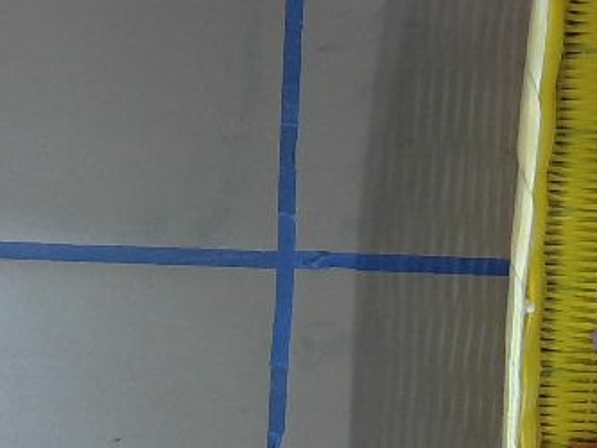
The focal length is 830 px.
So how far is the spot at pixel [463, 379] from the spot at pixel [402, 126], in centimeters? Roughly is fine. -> Straight line: 15 cm.
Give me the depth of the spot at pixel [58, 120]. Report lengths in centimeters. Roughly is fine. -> Estimated at 46 cm.
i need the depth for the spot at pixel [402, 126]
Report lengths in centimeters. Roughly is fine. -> Maybe 47 cm.
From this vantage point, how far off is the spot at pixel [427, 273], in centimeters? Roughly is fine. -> Around 48 cm.
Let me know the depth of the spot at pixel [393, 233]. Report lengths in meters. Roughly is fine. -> Depth: 0.47 m.
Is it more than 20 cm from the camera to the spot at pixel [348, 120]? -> yes
